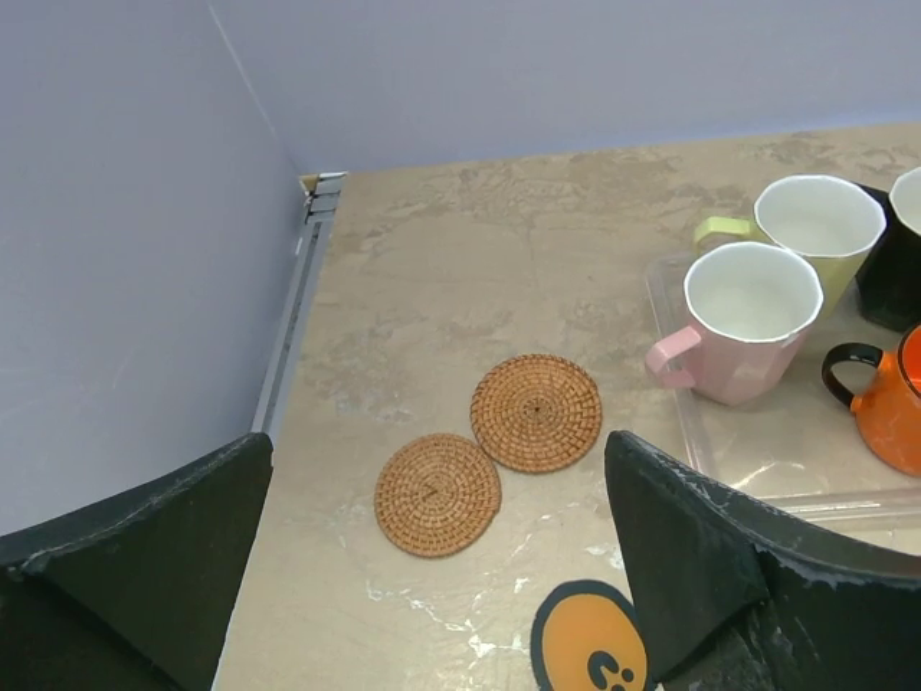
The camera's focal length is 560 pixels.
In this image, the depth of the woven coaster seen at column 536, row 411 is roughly 18.3 inches.
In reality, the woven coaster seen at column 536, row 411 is 4.2 inches wide.
